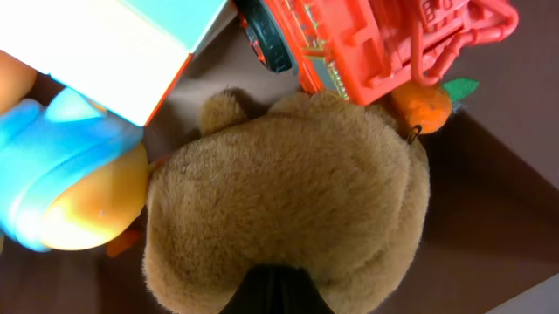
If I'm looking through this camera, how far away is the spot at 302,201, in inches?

3.4

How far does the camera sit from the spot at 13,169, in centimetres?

8.7

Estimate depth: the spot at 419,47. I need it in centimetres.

6.4

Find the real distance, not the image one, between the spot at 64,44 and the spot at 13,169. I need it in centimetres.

4.7

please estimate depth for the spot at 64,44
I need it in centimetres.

6.9

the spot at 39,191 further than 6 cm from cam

yep

